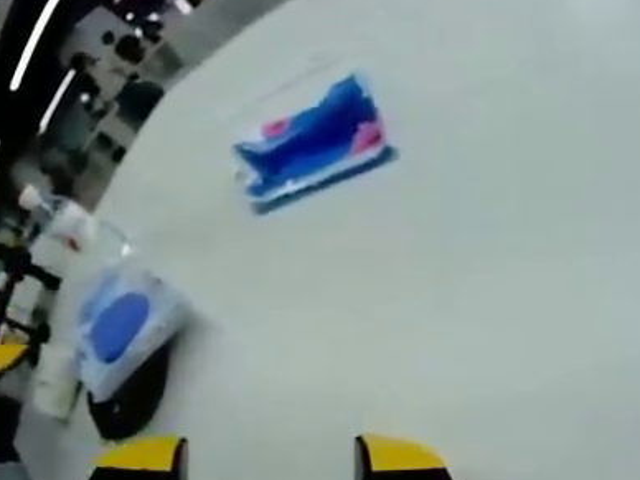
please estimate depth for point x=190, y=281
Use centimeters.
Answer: Its depth is about 29.5 centimeters.
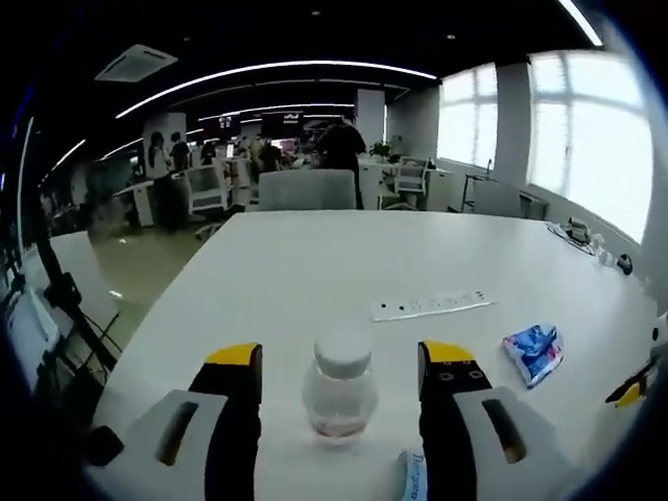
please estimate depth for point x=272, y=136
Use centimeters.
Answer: Its depth is about 281.8 centimeters.
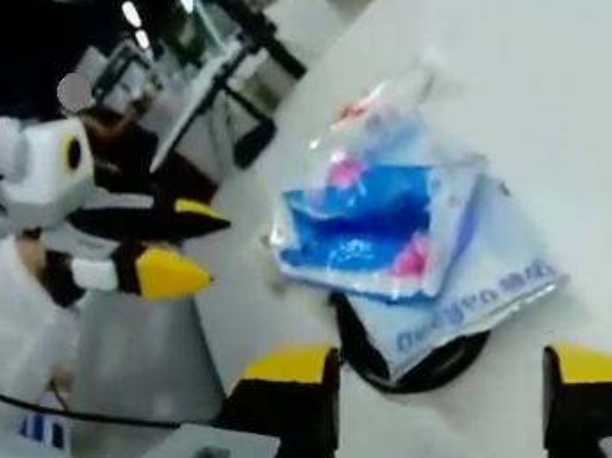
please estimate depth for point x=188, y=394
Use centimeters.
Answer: Its depth is about 36.4 centimeters.
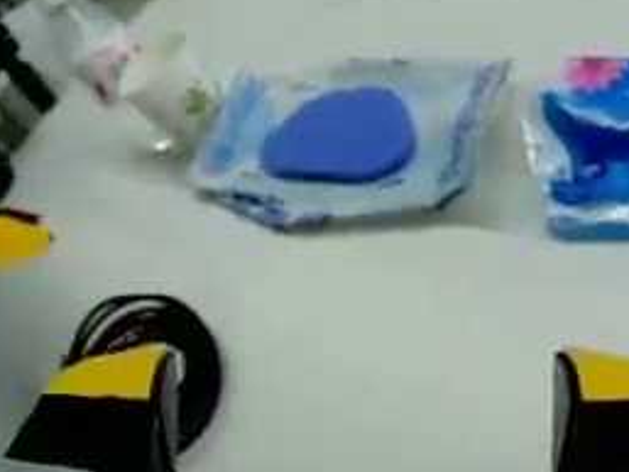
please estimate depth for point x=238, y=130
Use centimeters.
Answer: Its depth is about 36.5 centimeters.
